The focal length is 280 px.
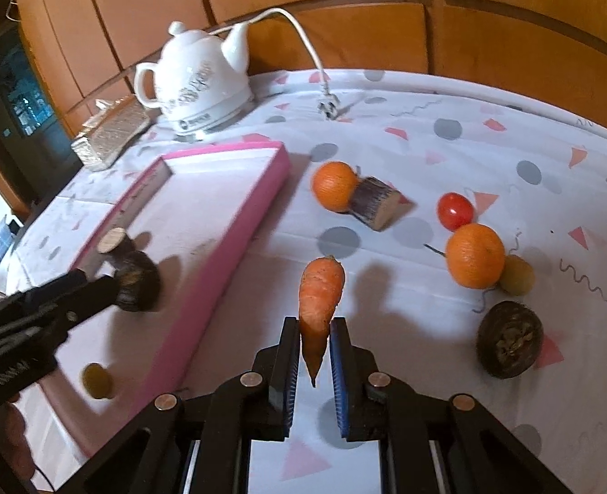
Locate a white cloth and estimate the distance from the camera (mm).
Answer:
[523,151], 216 mm

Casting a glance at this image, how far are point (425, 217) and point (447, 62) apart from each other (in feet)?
0.935

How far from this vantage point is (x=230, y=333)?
168 mm

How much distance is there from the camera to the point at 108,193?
0.373m

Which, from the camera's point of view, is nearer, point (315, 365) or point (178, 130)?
point (315, 365)

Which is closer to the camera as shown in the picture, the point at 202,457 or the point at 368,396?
the point at 202,457

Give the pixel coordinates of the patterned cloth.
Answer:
(546,151)

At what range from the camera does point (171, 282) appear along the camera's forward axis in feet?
0.676

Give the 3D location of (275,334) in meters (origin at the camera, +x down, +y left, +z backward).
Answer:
(0.053, 0.017, -0.163)

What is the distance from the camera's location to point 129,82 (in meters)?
0.572

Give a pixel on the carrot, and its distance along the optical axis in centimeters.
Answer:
[320,296], 12.4 centimeters

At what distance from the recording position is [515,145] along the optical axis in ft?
0.715

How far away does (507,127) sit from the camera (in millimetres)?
252

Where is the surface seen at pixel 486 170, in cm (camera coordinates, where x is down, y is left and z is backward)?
(-7.4, -17.4, -21.8)

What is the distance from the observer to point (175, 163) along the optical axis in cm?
31.5

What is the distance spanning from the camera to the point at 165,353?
0.450ft

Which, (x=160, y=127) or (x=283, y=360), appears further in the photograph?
(x=160, y=127)

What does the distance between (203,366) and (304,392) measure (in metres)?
0.067

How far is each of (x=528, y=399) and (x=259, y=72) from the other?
56.6cm

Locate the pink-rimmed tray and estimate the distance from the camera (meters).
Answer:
(247, 224), 0.207 meters

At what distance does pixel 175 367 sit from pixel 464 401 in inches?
6.03
